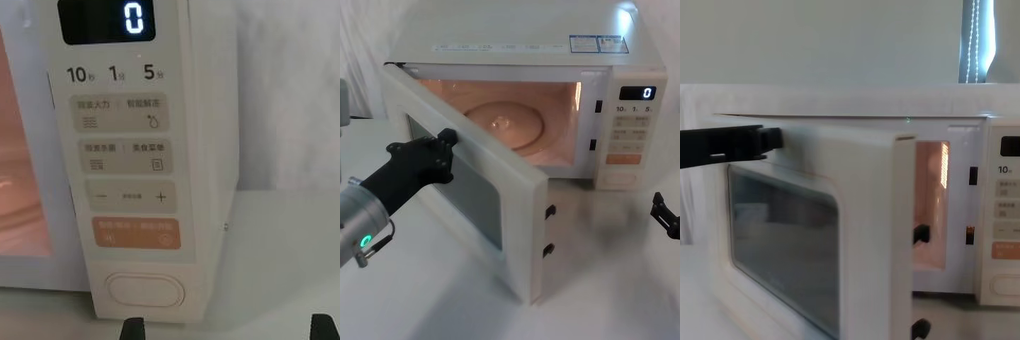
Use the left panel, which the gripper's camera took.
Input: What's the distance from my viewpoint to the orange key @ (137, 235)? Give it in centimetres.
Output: Roughly 27.0 centimetres
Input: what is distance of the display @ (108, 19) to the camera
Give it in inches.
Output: Roughly 8.6 inches
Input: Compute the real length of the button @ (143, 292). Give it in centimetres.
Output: Roughly 5.5 centimetres
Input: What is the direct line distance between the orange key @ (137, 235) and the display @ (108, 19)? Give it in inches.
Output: Roughly 5.1 inches
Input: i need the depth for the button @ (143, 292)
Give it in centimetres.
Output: Roughly 28.9 centimetres
